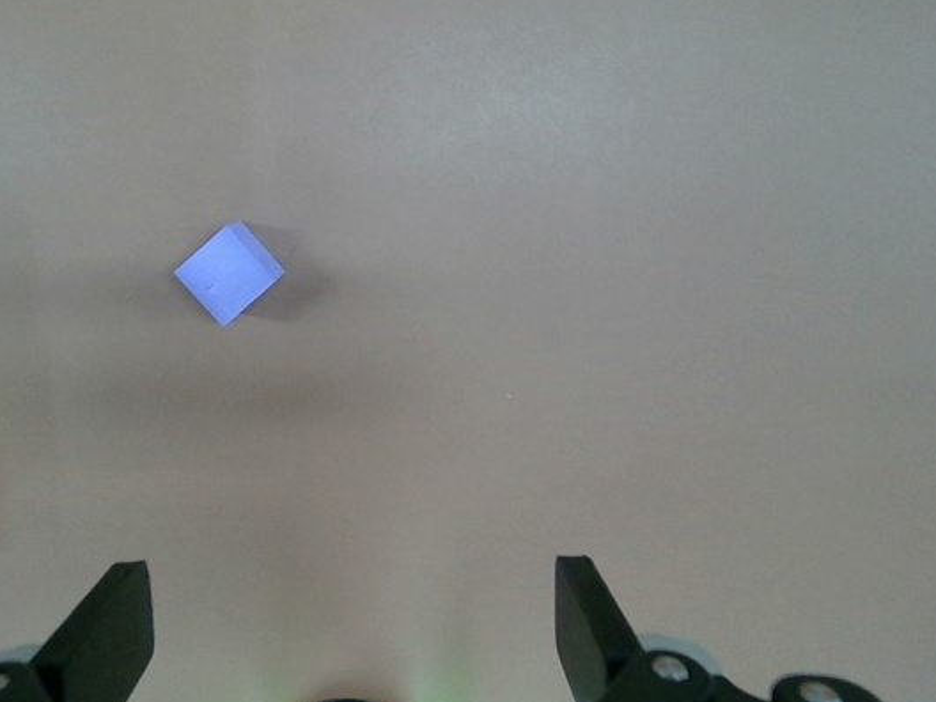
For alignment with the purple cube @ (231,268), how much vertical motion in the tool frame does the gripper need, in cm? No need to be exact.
Up: 6 cm.
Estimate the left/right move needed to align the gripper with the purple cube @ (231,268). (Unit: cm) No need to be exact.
Left: 12 cm.
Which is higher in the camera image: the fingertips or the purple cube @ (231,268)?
The purple cube @ (231,268).
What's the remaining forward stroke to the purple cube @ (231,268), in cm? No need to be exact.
Approx. 41 cm.
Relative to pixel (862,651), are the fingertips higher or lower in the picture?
Higher.
